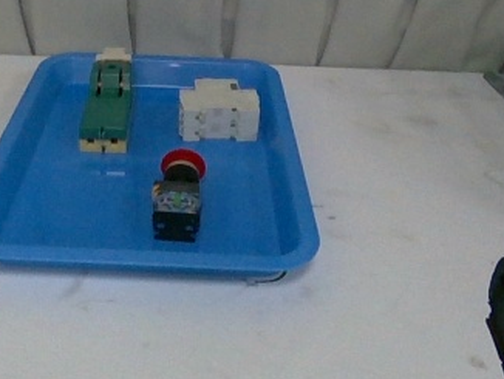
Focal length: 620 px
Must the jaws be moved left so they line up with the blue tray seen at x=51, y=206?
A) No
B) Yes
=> B) Yes
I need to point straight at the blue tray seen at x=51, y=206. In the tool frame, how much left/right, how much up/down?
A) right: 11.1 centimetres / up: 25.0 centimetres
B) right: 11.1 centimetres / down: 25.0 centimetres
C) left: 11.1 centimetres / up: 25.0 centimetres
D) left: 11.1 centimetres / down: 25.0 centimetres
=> D) left: 11.1 centimetres / down: 25.0 centimetres
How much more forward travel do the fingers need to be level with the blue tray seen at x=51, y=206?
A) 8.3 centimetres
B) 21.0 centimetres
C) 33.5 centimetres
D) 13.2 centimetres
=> C) 33.5 centimetres
